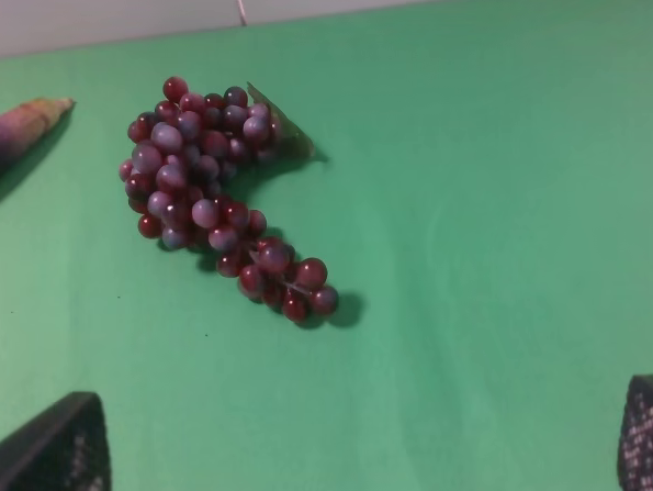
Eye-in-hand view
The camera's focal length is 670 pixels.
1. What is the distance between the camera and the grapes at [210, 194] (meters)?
0.475 m
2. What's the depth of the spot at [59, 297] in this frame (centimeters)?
45.9 cm
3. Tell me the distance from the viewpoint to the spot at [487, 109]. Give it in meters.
0.540 m
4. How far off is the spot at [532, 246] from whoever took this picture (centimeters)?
44.6 cm
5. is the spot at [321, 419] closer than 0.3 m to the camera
no
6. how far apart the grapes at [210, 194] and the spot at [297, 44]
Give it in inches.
8.5 in
